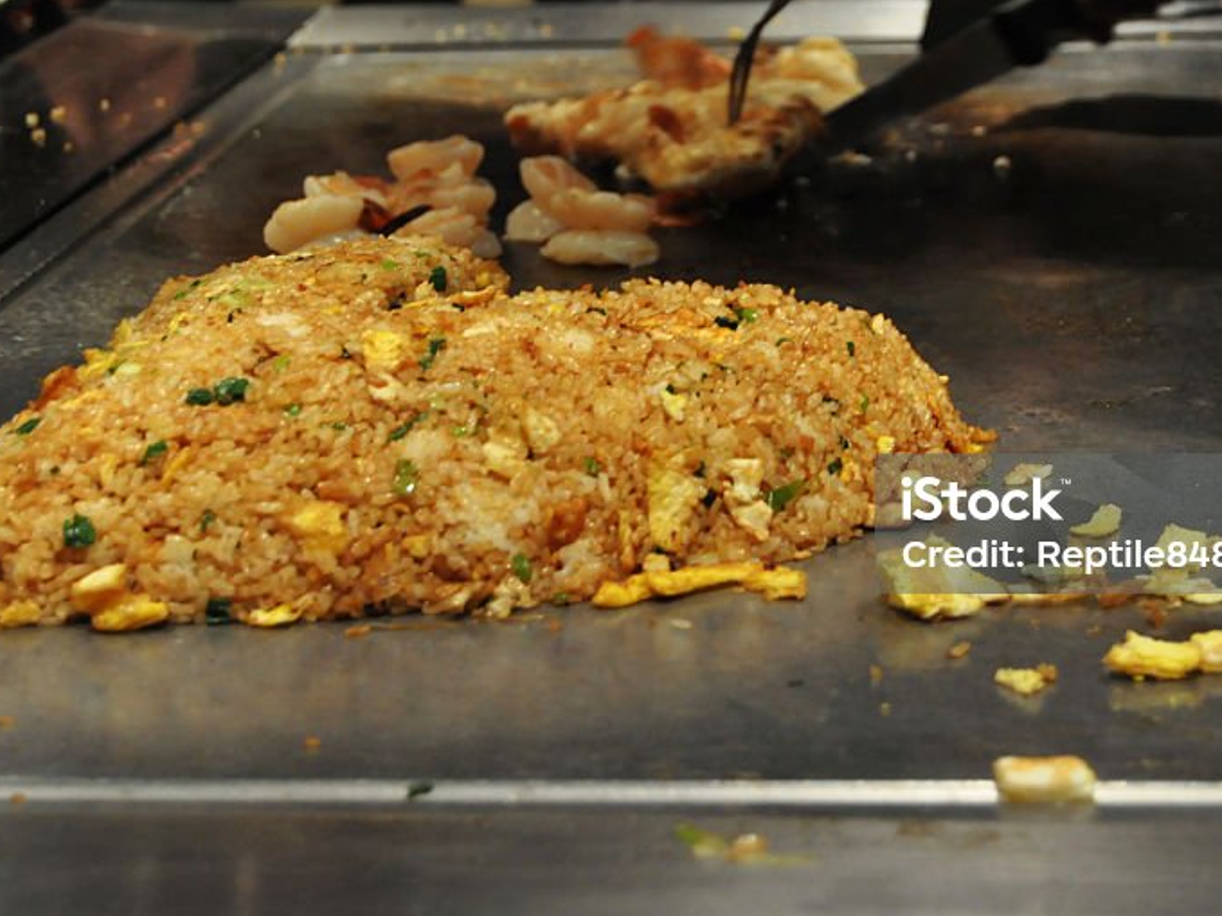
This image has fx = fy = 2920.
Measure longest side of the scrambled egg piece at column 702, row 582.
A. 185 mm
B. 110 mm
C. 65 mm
C.
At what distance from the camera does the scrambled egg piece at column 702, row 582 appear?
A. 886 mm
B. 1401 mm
A.
